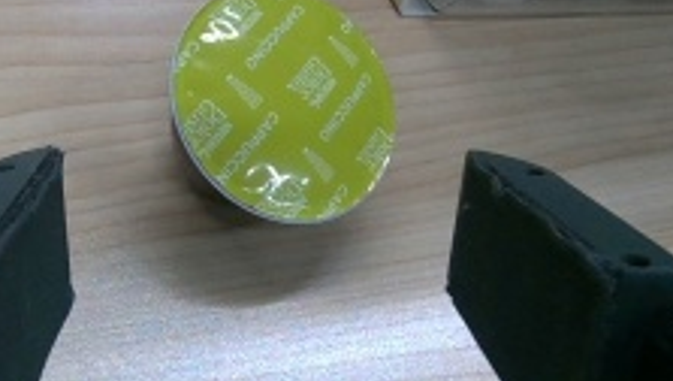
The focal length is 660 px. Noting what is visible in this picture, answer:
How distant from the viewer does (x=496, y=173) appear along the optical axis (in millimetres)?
102

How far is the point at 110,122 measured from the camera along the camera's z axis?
0.541 ft

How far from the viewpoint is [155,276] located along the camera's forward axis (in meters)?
0.143

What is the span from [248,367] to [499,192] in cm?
6.8

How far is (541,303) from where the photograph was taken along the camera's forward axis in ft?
0.291

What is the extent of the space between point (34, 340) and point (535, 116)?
0.579 ft

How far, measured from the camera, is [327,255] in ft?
0.532

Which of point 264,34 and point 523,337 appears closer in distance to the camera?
point 523,337

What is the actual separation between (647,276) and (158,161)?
0.384 ft

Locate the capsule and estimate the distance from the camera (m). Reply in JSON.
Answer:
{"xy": [282, 104], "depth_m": 0.139}

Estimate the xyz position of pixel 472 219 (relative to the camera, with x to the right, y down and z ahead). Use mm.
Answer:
(20, 5, 106)

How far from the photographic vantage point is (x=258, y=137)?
135 mm

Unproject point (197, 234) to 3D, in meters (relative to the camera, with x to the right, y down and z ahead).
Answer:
(-0.033, 0.010, 0.153)

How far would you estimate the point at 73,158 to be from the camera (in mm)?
155

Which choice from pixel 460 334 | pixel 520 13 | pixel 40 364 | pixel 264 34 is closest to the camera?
pixel 40 364

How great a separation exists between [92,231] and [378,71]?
76 millimetres

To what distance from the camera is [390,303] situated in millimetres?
160

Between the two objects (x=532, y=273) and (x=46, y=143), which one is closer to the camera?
(x=532, y=273)
